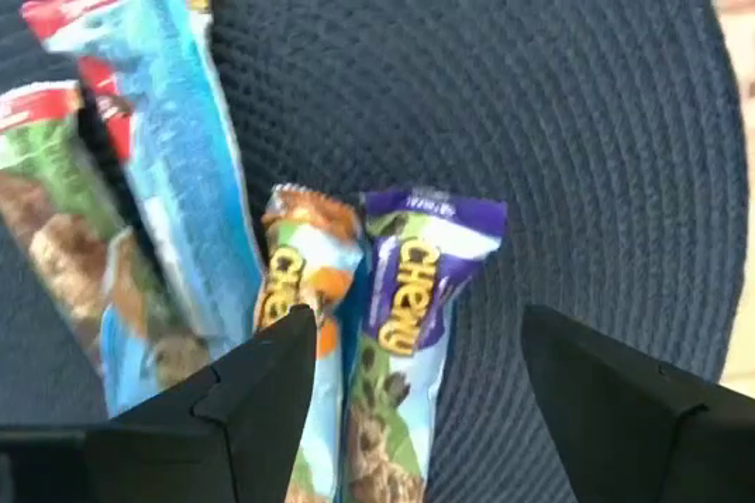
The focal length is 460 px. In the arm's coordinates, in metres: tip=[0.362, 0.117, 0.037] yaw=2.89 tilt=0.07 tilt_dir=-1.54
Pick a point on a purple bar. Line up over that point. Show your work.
Purple bar: pixel (414, 305)
Where the gripper would land: (425, 299)
Error right in the picture ~ -0.004 m
Error up in the picture ~ -0.002 m
Picture right, in the arm's axes = (cos(yaw), sin(yaw)) = (cos(2.89), sin(2.89)) = (-0.969, 0.249)
Picture up, in the arm's axes = (-sin(yaw), cos(yaw)) = (-0.249, -0.969)
Move = error right * picture right + error up * picture up = -0.004 * (-0.969, 0.249) + (-0.002) * (-0.249, -0.969) = (0.004, 0.001) m
Target = tip + move = (0.362, 0.117) + (0.004, 0.001) = (0.366, 0.118) m
Distance to move = sqrt(0.004**2 + 0.001**2) = 0.004 m
Already lined up (within 0.02 m)? 0.004 < 0.02, so yes
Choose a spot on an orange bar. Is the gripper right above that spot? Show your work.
Orange bar: pixel (307, 275)
Where the gripper would land: (425, 299)
Error right in the picture ~ -0.032 m
Error up in the picture ~ 0.008 m
Picture right, in the arm's axes = (cos(yaw), sin(yaw)) = (cos(2.89), sin(2.89)) = (-0.969, 0.249)
Picture up, in the arm's axes = (-sin(yaw), cos(yaw)) = (-0.249, -0.969)
Move = error right * picture right + error up * picture up = -0.032 * (-0.969, 0.249) + 0.008 * (-0.249, -0.969) = (0.029, -0.016) m
Target = tip + move = (0.362, 0.117) + (0.029, -0.016) = (0.391, 0.101) m
Distance to move = sqrt(0.029**2 + (-0.016)**2) = 0.033 m
Lined up (within 0.02 m)? 0.033 >= 0.02, so no
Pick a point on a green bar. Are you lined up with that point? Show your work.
Green bar: pixel (52, 231)
Where the gripper would land: (425, 299)
Error right in the picture ~ -0.100 m
Error up in the picture ~ 0.019 m
Picture right, in the arm's axes = (cos(yaw), sin(yaw)) = (cos(2.89), sin(2.89)) = (-0.969, 0.249)
Picture up, in the arm's axes = (-sin(yaw), cos(yaw)) = (-0.249, -0.969)
Move = error right * picture right + error up * picture up = -0.100 * (-0.969, 0.249) + 0.019 * (-0.249, -0.969) = (0.092, -0.043) m
Target = tip + move = (0.362, 0.117) + (0.092, -0.043) = (0.454, 0.074) m
Distance to move = sqrt(0.092**2 + (-0.043)**2) = 0.102 m
Lined up (within 0.02 m)? 0.102 >= 0.02, so no
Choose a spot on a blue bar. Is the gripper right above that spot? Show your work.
Blue bar: pixel (175, 155)
Where the gripper would land: (425, 299)
Error right in the picture ~ -0.065 m
Error up in the picture ~ 0.038 m
Picture right, in the arm's axes = (cos(yaw), sin(yaw)) = (cos(2.89), sin(2.89)) = (-0.969, 0.249)
Picture up, in the arm's axes = (-sin(yaw), cos(yaw)) = (-0.249, -0.969)
Move = error right * picture right + error up * picture up = -0.065 * (-0.969, 0.249) + 0.038 * (-0.249, -0.969) = (0.054, -0.053) m
Target = tip + move = (0.362, 0.117) + (0.054, -0.053) = (0.416, 0.064) m
Distance to move = sqrt(0.054**2 + (-0.053)**2) = 0.076 m
Lined up (within 0.02 m)? 0.076 >= 0.02, so no
